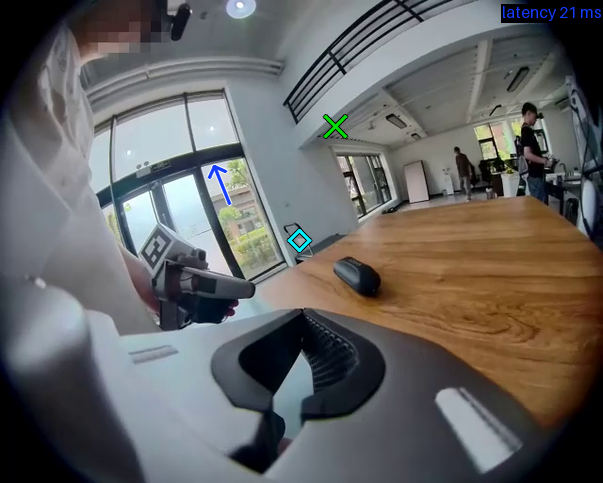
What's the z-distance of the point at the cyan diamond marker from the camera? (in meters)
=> Roughly 2.5 m.
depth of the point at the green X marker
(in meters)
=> Roughly 2.4 m.
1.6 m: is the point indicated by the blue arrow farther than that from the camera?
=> Yep.
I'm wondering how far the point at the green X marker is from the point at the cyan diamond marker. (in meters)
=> Roughly 2.4 m.
